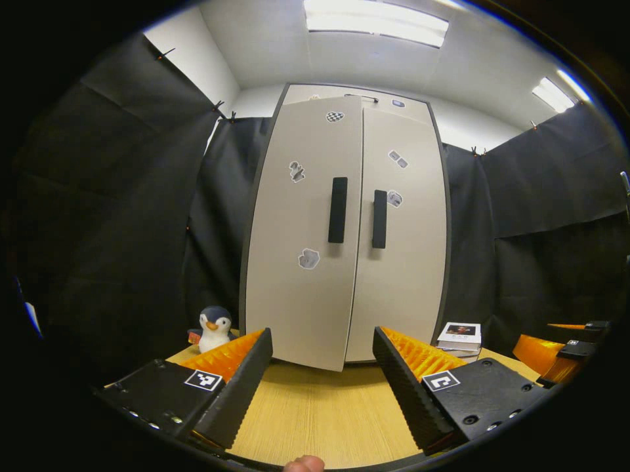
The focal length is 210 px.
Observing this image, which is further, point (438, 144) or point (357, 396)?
point (438, 144)

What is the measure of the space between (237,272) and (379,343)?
0.89m

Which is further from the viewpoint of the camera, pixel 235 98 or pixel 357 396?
pixel 235 98

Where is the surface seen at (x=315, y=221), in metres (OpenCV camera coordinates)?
(0.002, -0.032, 0.416)

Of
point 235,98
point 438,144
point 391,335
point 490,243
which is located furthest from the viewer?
point 235,98

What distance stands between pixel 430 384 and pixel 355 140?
484mm

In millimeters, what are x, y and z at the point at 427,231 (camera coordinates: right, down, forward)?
(257, -14, 430)

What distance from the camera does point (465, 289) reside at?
3.081ft

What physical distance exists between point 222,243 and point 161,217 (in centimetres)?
32.8

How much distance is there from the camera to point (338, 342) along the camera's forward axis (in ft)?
1.22

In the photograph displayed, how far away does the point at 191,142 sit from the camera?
807 mm

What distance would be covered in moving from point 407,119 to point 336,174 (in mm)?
323

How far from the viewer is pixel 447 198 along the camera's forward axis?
17.72 inches

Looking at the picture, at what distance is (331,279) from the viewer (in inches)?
15.56

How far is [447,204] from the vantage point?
448mm

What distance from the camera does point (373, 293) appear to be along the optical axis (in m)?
0.40

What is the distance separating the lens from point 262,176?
46.5 centimetres

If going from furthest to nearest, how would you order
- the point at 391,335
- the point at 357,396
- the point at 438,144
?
the point at 438,144, the point at 357,396, the point at 391,335

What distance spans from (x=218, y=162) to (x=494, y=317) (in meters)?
1.94

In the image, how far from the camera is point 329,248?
0.40 m

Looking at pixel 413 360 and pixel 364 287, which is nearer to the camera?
pixel 413 360

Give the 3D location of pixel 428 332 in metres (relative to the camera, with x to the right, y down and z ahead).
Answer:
(0.263, 0.260, 0.390)

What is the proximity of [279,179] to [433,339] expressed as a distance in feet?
1.84
